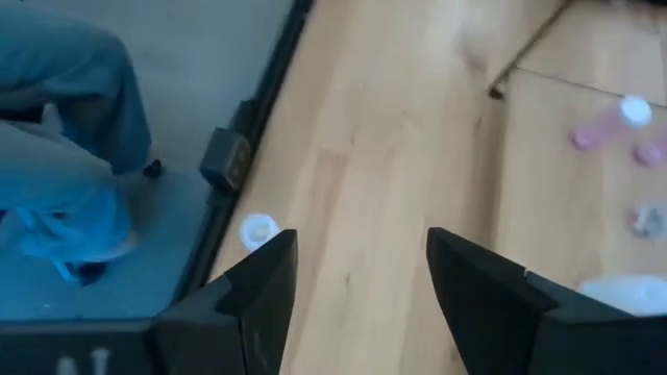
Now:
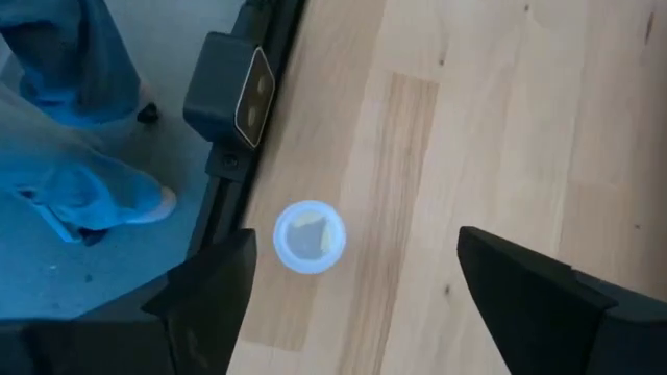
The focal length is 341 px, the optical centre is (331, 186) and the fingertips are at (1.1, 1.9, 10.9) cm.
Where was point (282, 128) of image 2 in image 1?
[253, 180]
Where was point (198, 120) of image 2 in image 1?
[207, 173]
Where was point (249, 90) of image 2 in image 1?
[235, 158]
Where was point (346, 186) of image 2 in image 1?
[290, 214]
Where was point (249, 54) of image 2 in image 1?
[237, 139]
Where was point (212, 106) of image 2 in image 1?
[214, 166]
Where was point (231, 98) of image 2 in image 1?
[224, 162]
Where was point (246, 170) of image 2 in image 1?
[230, 202]
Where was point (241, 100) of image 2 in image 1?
[230, 163]
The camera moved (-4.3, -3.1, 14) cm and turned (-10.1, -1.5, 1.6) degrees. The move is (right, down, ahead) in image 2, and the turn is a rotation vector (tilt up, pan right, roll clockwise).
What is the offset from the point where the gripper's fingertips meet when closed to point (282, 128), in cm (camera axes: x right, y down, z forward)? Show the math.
In image 1: (253, 180)
Lens distortion: small, but the point shifts too little to triangulate reliably
Depth by eye ≈ 21.3 cm
Right of the camera = (x - centre x) · depth / focal length = (282 - 331) · 21.3 / 341 = -3.1 cm
Down from the camera = (y - centre y) · depth / focal length = (128 - 186) · 21.3 / 341 = -3.6 cm
Offset = (right, down, depth) - fingertips = (-3.1, -3.6, 21.3) - (1.1, 1.9, 10.9) = (-4.2, -5.5, 10.4) cm
Between the fingers? no
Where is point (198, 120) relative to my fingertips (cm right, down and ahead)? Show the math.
In image 1: (207, 173)
Lens distortion: small, but the point shifts too little to triangulate reliably
Depth by eye ≈ 15.6 cm
Right of the camera = (x - centre x) · depth / focal length = (198 - 331) · 15.6 / 341 = -6.1 cm
Down from the camera = (y - centre y) · depth / focal length = (120 - 186) · 15.6 / 341 = -3.0 cm
Offset = (right, down, depth) - fingertips = (-6.1, -3.0, 15.6) - (1.1, 1.9, 10.9) = (-7.2, -4.9, 4.7) cm
Between the fingers? no
